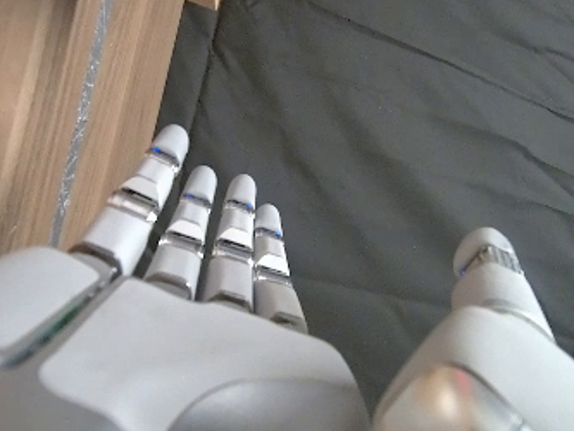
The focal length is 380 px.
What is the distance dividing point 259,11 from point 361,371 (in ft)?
1.796

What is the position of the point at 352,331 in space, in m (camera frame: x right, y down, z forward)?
(0.104, 0.172, 0.620)

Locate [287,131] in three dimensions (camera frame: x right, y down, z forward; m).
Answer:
(-0.001, -0.120, 0.594)

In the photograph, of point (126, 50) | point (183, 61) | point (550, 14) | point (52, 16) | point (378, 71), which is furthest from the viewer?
point (550, 14)

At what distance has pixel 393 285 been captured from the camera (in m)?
0.635

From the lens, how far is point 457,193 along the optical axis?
660 millimetres

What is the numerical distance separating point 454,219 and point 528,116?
226 millimetres

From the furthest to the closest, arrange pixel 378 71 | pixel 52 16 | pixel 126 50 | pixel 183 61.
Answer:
pixel 378 71, pixel 183 61, pixel 126 50, pixel 52 16

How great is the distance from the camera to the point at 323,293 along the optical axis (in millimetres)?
609

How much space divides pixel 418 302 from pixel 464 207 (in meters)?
0.170

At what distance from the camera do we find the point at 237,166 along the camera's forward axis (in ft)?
1.897

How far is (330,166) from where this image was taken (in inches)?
24.02

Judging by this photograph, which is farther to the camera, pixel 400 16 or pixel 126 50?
pixel 400 16

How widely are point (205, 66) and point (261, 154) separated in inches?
5.74

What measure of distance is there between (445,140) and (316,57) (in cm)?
25.4

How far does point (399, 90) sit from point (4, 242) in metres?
0.581

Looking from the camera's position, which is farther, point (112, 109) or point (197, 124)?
point (197, 124)

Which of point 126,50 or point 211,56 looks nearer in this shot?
point 126,50

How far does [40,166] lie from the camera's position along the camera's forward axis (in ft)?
0.779

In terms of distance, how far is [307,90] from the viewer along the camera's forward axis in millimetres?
601

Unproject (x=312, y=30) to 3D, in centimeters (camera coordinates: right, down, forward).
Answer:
(4.0, -27.0, 60.2)

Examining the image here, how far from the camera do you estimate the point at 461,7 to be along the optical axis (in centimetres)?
66.2

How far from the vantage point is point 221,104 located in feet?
1.876
